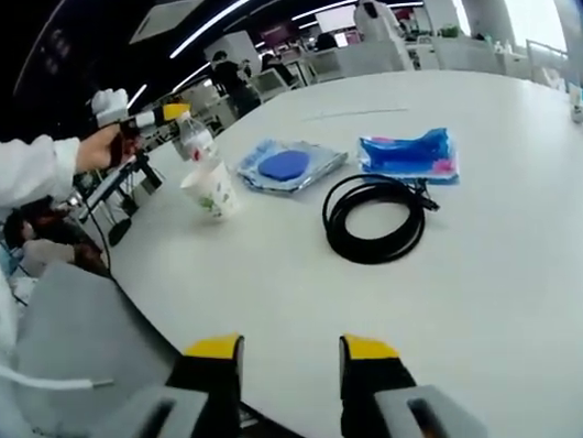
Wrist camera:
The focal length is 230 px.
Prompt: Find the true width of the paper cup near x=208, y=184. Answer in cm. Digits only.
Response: 5.9

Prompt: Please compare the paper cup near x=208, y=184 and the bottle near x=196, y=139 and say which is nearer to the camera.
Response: paper cup

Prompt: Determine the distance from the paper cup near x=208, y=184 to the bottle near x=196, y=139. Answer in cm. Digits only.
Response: 18.2

